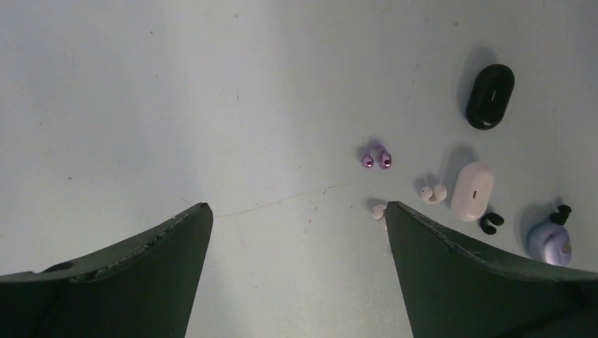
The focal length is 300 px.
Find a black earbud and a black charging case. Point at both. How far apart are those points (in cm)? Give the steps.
Black earbud: pixel (495, 218), depth ≈ 35.6 cm
Black charging case: pixel (495, 80), depth ≈ 30.0 cm
Offset in the image plane ≈ 15.1 cm
Depth offset = 35.6 - 30.0 = 5.6 cm
Total distance = √(offset in the image plane² + depth offset²) = √(15.1² + 5.6²) = 16.1 cm
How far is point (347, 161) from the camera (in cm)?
31.0
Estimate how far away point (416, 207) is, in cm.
34.0
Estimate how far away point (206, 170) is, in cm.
28.3
